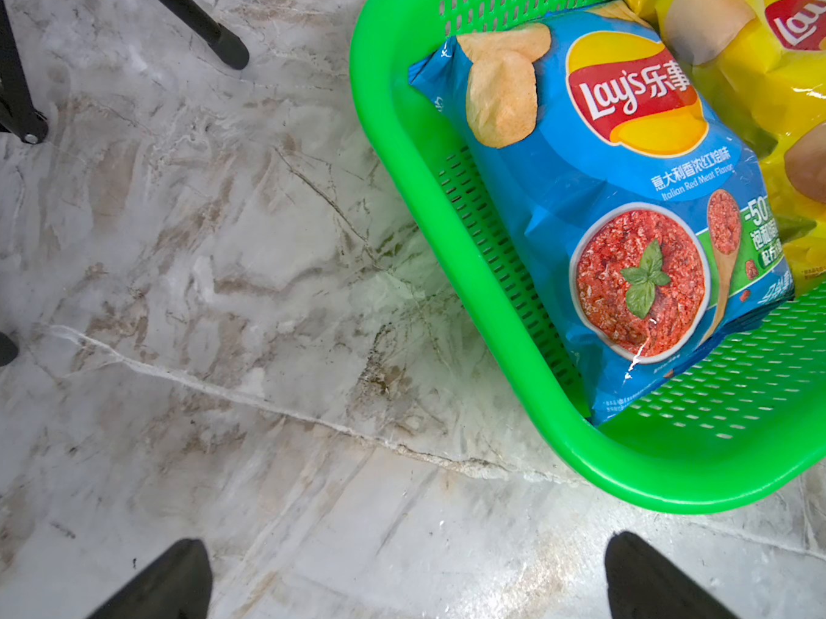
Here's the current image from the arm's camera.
Input: If the basket near (x=707, y=444) were knocked straight sideways toward the closer of the photo's left and right edges, which edge would it head for, right or left? Answer in JSON.
Output: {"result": "right"}
Input: Tapping the blue chip bag near (x=626, y=188) on its right edge sends it which way, away from the centre or toward the centre of the image? Answer in JSON.
Output: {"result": "toward the centre"}
Input: If this photo were printed and then turned round through a full circle, which side would the blue chip bag near (x=626, y=188) be on, right or left? Answer in JSON.
Output: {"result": "right"}
